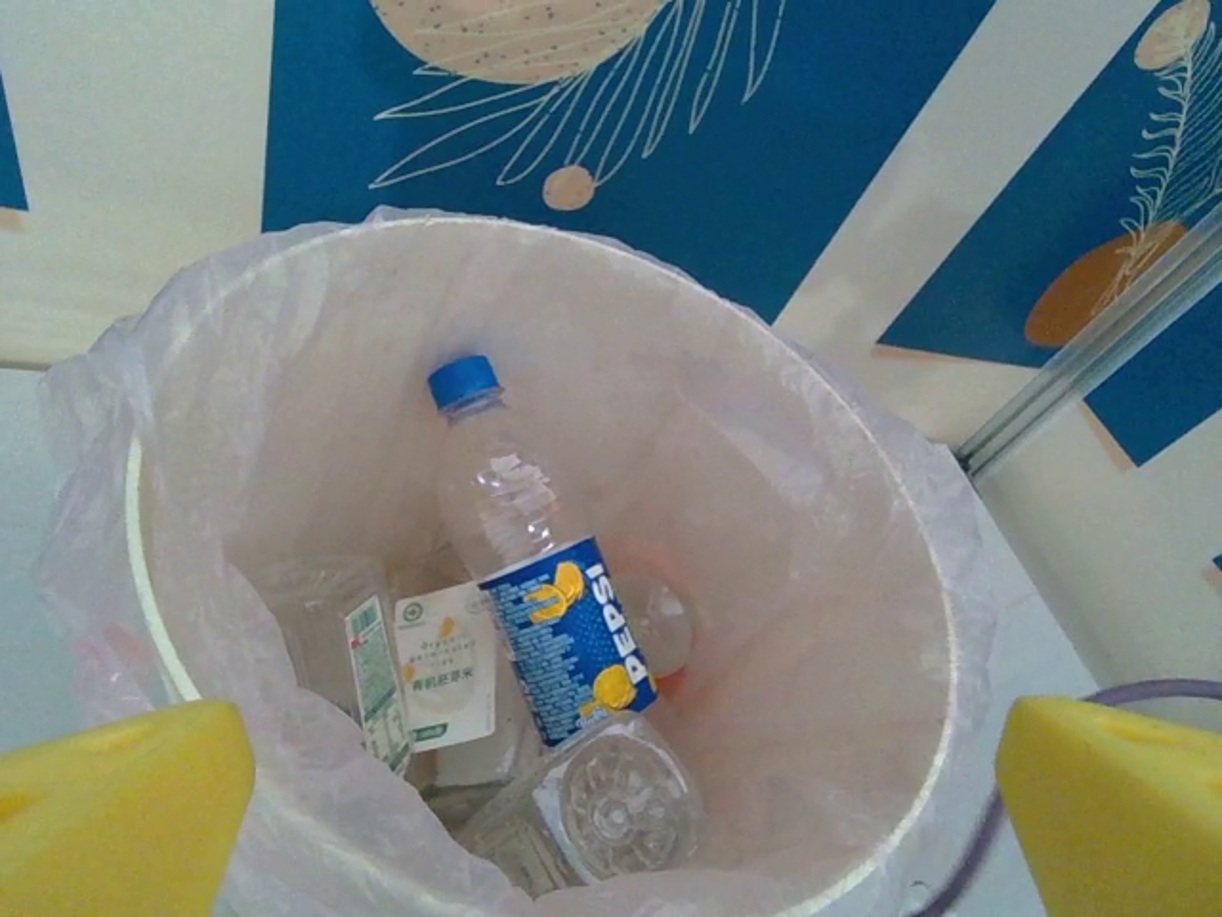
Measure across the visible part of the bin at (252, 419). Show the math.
Real span ≈ 28.6 cm
Edges: (42, 564), (982, 564)
Span in the image = 982 − 42 = 940 px
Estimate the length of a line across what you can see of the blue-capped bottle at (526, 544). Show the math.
Real span ≈ 5.5 cm
Edges: (468, 572), (582, 519)
Span in the image = √((582 − 468)² + (572 − 519)²) = 126 px
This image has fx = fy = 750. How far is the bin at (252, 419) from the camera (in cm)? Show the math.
Distance = focal length × real span / span in the image = 750 × 28.6 / 940 = 22.8 cm
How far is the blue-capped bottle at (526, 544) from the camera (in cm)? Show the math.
Distance = focal length × real span / span in the image = 750 × 5.5 / 126 = 32.7 cm
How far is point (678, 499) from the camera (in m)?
0.378
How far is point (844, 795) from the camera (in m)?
0.227
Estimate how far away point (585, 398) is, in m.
0.375
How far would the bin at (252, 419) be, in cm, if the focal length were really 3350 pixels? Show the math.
Distance = focal length × real span / span in the image = 3350 × 28.6 / 940 = 101.9 cm
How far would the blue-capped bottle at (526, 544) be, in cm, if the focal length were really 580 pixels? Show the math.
Distance = focal length × real span / span in the image = 580 × 5.5 / 126 = 25.3 cm
